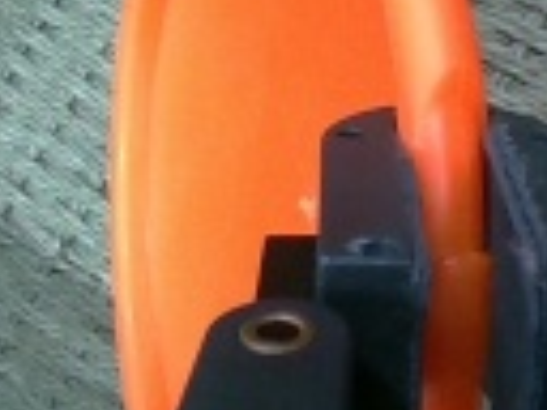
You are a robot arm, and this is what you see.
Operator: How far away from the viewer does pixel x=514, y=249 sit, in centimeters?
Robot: approximately 7.9 cm
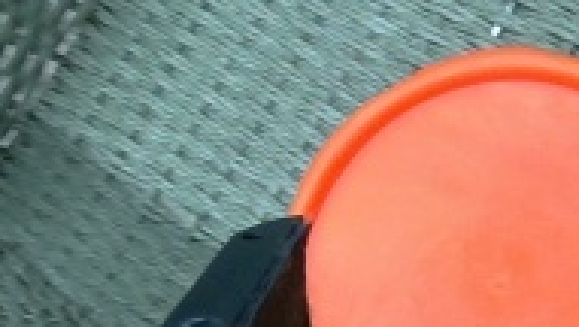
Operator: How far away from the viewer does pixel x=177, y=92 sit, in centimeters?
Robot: approximately 29.7 cm
